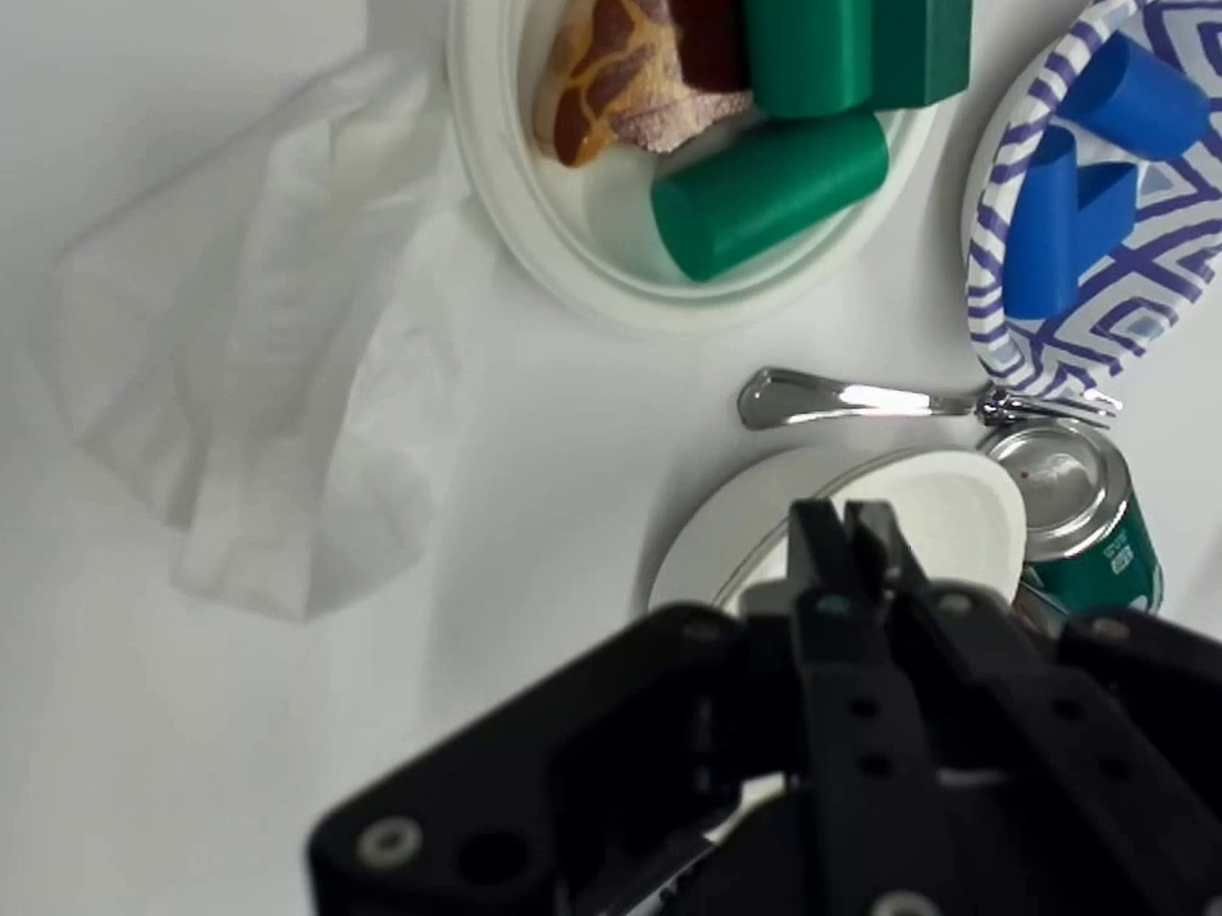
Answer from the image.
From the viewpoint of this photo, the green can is 15.9 inches away.
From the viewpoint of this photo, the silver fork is 12.9 inches away.
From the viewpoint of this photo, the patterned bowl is 14.6 inches away.
